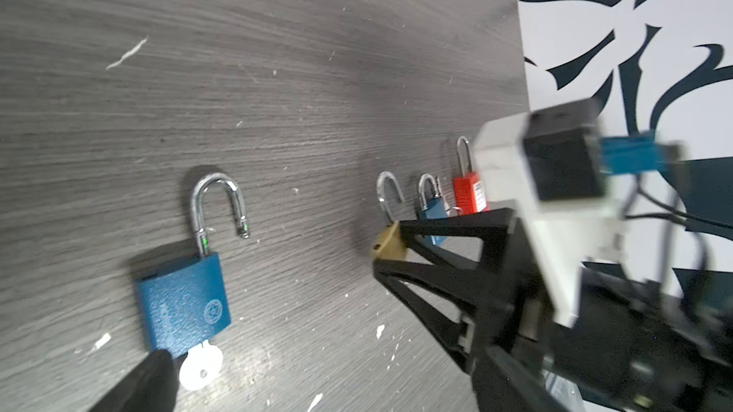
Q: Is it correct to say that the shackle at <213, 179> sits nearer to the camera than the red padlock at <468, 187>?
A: yes
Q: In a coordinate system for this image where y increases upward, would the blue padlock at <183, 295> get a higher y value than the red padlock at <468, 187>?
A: no
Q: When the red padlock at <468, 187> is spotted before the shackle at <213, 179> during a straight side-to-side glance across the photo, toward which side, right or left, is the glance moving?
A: left
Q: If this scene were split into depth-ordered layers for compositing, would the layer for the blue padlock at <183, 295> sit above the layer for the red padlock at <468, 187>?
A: yes
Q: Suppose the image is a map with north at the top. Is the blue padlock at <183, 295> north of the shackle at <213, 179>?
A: no
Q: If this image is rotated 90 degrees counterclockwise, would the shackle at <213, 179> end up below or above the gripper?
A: below
